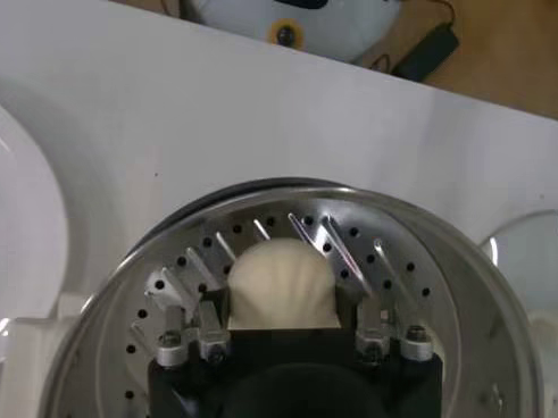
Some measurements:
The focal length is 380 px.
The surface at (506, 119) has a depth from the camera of 439 millimetres.
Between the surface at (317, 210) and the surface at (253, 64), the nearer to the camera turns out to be the surface at (317, 210).
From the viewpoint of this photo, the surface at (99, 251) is 398 millimetres away.
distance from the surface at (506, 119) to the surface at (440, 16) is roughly 895 millimetres
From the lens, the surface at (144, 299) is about 264 millimetres away.
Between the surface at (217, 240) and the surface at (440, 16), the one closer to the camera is the surface at (217, 240).
